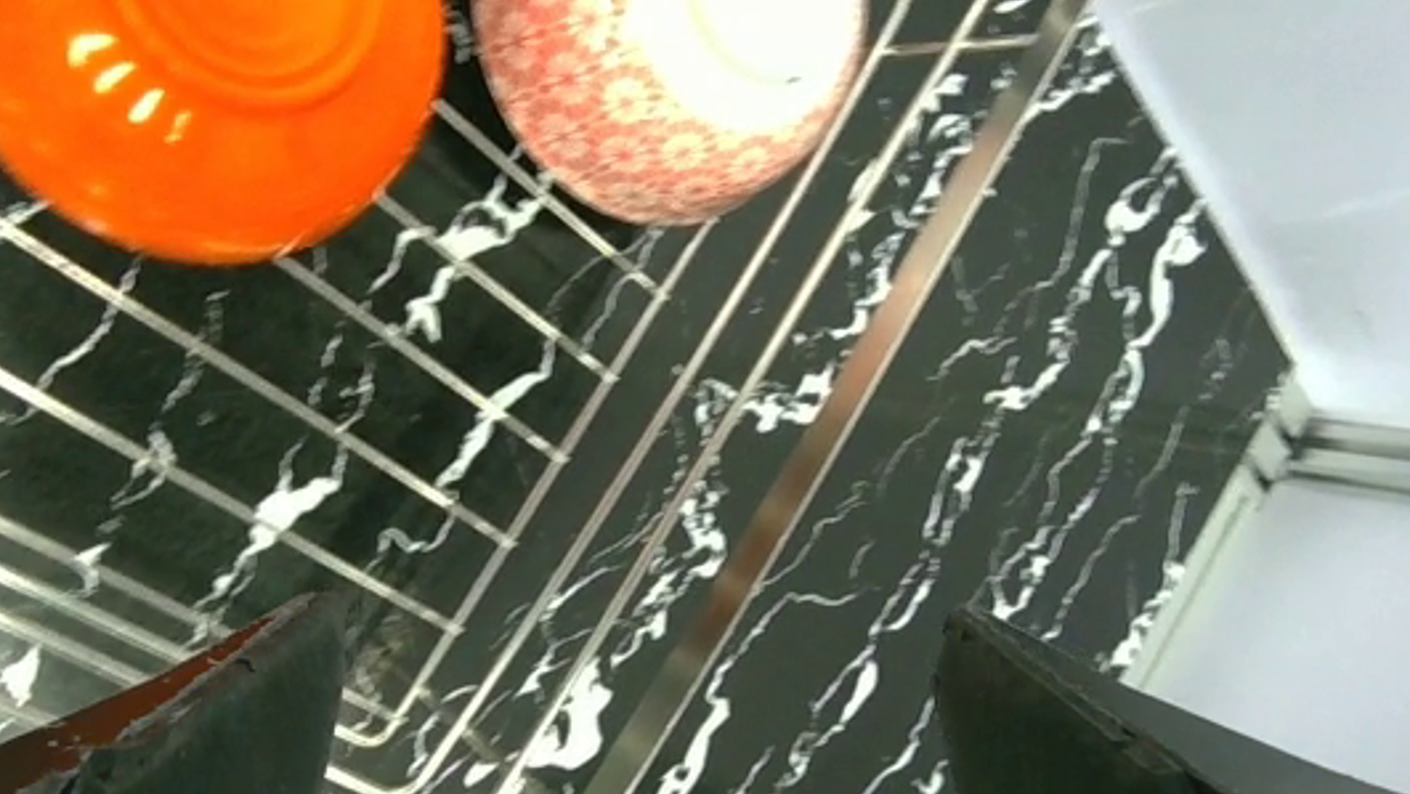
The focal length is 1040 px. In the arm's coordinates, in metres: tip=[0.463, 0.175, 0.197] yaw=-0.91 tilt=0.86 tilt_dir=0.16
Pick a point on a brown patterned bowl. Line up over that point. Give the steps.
Brown patterned bowl: at (670, 3)
Going straight down, the gripper lands at: (336, 481)
Offset right in the image ≈ 0.067 m
Offset up in the image ≈ 0.122 m
Image right, in the arm's axes = (cos(yaw), sin(yaw)) = (cos(-0.91), sin(-0.91)) = (0.614, -0.790)
Image up, in the arm's axes = (-sin(yaw), cos(yaw)) = (0.790, 0.614)
Move = offset right * image right + offset up * image up = 0.067 * (0.614, -0.790) + 0.122 * (0.790, 0.614) = (0.138, 0.022) m
Target = tip + move = (0.463, 0.175) + (0.138, 0.022) = (0.601, 0.197) m
Length of the move = sqrt(0.138^2 + 0.022^2) = 0.140 m
Already lined up (within 0.02 m)? 0.140 >= 0.02, so no
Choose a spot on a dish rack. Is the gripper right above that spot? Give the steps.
Dish rack: at (452, 707)
Going straight down, the gripper lands at: (336, 481)
Offset right in the image ≈ 0.034 m
Offset up in the image ≈ -0.077 m
Image right, in the arm's axes = (cos(yaw), sin(yaw)) = (cos(-0.91), sin(-0.91)) = (0.614, -0.790)
Image up, in the arm's axes = (-sin(yaw), cos(yaw)) = (0.790, 0.614)
Move = offset right * image right + offset up * image up = 0.034 * (0.614, -0.790) + (-0.077) * (0.790, 0.614) = (-0.040, -0.074) m
Target = tip + move = (0.463, 0.175) + (-0.040, -0.074) = (0.423, 0.101) m
Length of the move = sqrt((-0.040)^2 + (-0.074)^2) = 0.084 m
Lined up (within 0.02 m)? 0.084 >= 0.02, so no
